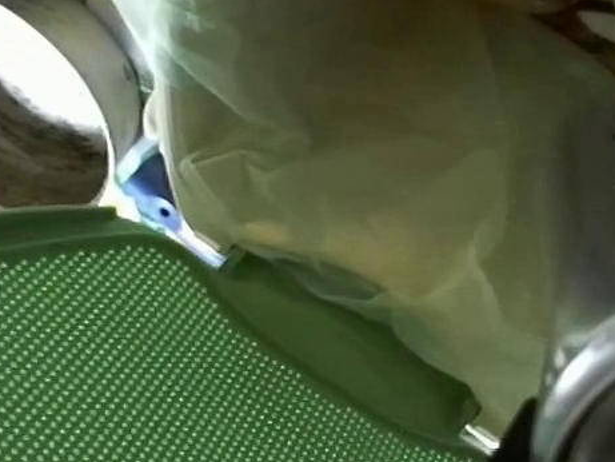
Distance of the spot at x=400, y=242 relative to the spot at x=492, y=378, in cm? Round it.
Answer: 6 cm
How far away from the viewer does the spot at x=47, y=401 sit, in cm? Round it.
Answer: 30 cm
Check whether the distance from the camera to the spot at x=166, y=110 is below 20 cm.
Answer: no
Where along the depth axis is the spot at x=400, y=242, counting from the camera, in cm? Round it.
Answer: 37 cm
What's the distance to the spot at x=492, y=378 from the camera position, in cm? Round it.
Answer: 36 cm
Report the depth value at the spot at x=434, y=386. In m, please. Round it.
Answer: 0.38 m
